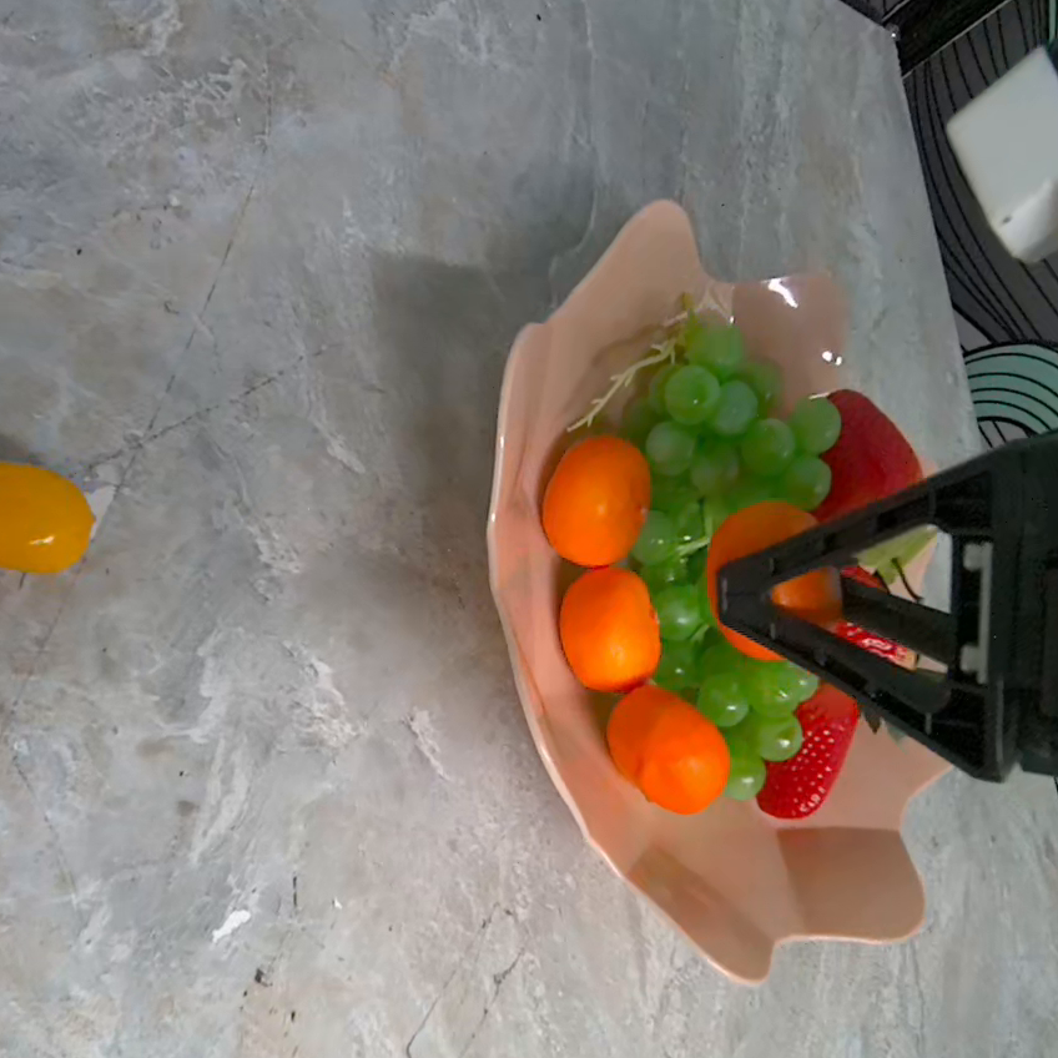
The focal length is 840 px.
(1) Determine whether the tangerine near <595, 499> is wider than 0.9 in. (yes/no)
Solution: yes
